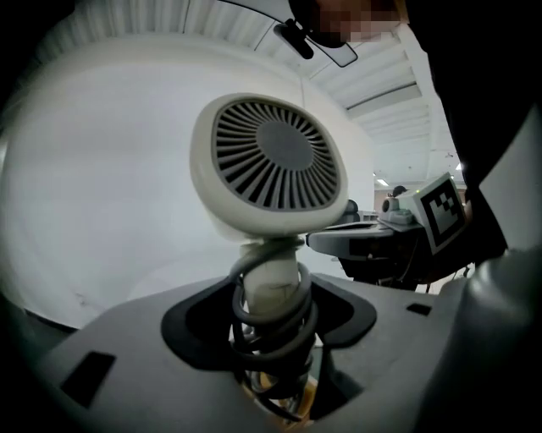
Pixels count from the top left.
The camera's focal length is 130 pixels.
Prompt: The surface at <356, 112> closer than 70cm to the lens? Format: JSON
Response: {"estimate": false}

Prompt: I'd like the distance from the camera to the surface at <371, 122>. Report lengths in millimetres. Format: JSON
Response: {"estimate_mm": 1619}

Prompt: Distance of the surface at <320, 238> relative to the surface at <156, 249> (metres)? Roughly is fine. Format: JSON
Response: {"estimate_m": 0.79}

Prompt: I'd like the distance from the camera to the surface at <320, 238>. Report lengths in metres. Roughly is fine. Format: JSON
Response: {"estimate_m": 0.16}

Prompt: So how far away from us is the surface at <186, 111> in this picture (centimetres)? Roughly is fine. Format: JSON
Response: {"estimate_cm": 55}

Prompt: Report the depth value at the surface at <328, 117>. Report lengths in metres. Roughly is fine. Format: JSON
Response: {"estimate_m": 1.15}

